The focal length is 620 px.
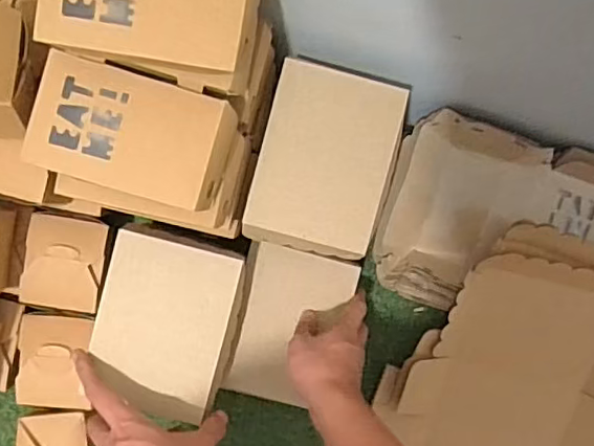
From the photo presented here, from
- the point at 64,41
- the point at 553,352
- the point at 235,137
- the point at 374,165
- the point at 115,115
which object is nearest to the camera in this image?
the point at 64,41

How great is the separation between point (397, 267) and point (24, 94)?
42.2cm

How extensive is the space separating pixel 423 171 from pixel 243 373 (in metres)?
0.307

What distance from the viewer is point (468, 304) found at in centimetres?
70.1

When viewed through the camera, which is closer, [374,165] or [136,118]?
[136,118]

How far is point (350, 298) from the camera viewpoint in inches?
26.72

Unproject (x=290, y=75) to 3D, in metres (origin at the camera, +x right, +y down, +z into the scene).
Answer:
(-0.007, -0.140, 0.604)

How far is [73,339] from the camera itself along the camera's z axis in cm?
64.7

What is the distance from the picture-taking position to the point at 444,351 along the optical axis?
28.31 inches

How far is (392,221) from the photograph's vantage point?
0.727 m

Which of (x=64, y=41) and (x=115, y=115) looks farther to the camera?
(x=115, y=115)

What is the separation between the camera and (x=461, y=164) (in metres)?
0.726

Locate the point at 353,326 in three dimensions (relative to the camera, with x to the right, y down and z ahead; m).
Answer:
(0.057, 0.105, 0.625)

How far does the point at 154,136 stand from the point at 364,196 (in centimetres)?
21.7

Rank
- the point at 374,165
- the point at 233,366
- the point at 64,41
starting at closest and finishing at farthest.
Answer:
the point at 64,41 < the point at 374,165 < the point at 233,366

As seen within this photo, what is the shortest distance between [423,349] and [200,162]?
0.374 meters

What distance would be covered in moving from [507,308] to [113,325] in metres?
0.434

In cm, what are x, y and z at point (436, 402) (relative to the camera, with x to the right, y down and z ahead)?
(16.6, 21.5, 73.3)

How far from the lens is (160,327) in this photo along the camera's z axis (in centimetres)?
58.9

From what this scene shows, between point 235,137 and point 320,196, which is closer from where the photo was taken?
point 235,137

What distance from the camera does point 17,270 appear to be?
2.138 feet

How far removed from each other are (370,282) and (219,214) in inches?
10.78

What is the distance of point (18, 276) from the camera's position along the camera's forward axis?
0.654 m
